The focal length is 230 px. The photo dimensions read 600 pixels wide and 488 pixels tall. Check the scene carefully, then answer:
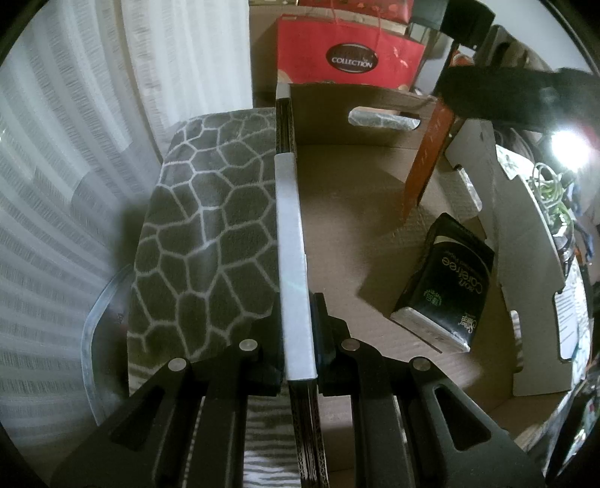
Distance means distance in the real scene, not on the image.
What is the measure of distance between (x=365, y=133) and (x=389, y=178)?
4.5 centimetres

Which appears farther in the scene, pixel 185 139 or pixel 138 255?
pixel 185 139

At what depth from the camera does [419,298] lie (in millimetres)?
105

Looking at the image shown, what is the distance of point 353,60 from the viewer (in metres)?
0.379

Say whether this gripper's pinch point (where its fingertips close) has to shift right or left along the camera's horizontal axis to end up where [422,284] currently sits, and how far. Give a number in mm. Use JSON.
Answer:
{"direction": "right", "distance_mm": 66}

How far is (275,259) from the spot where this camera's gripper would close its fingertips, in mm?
31

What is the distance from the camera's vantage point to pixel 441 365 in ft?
0.365

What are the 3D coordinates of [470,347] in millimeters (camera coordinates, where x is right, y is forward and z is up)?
(96, 93, -59)

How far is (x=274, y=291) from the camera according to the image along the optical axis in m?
0.135

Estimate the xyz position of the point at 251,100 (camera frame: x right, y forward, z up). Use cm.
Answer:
(-9.0, 37.6, 27.2)

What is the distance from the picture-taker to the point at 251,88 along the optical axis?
35.6 centimetres

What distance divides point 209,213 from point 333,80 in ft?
1.550

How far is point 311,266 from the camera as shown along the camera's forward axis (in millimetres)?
138

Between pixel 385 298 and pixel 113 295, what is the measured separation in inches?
15.11

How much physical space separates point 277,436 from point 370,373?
0.084 metres

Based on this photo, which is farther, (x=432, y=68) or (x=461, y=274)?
(x=432, y=68)

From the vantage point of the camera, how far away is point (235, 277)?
0.452 ft

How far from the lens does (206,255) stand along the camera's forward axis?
144 millimetres

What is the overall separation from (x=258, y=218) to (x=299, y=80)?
45.2 cm

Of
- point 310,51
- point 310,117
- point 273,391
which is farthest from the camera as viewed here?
point 310,51

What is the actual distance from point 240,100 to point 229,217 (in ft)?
1.008

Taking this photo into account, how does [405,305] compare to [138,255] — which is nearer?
[405,305]

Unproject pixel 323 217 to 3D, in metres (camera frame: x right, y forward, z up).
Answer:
(0.017, 0.154, 0.017)

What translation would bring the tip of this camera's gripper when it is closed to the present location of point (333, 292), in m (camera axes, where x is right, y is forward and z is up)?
(0.021, 0.001, 0.005)

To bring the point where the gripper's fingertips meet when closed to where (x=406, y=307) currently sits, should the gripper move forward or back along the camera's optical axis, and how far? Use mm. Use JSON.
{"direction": "back", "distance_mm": 25}

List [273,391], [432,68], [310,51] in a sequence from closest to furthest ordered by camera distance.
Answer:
[273,391] < [310,51] < [432,68]

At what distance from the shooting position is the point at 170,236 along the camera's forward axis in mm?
148
